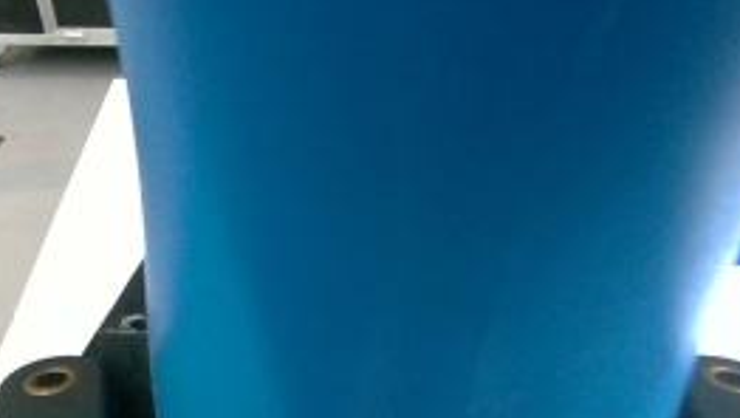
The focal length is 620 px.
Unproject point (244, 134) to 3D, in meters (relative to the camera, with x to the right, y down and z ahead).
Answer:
(-0.009, -0.005, 0.042)

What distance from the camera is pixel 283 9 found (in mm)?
38

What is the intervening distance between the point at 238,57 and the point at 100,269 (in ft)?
0.888

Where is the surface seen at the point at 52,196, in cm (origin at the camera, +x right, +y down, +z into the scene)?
(-74.8, -3.1, 136.9)

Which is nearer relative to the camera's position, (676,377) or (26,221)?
(676,377)

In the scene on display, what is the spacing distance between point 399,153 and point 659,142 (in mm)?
17

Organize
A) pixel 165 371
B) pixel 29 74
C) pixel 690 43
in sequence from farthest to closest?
1. pixel 29 74
2. pixel 165 371
3. pixel 690 43

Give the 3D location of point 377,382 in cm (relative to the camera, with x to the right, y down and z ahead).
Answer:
(0.0, 1.4, 5.0)

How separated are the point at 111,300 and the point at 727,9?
269 millimetres

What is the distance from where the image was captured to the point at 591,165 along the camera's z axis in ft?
0.141

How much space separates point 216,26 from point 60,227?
11.89 inches

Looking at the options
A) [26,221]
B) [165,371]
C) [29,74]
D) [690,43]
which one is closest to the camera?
[690,43]

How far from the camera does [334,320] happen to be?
0.048 metres

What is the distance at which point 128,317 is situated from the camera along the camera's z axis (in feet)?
0.298

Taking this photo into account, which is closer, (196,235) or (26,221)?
(196,235)

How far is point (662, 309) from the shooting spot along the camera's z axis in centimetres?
5.3

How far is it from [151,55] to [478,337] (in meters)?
0.033

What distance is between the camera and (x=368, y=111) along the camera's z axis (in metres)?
0.040

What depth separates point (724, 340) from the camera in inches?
11.04

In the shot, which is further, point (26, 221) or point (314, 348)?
point (26, 221)

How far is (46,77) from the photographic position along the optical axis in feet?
6.047

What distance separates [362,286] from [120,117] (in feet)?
1.280

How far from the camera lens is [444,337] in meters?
0.048
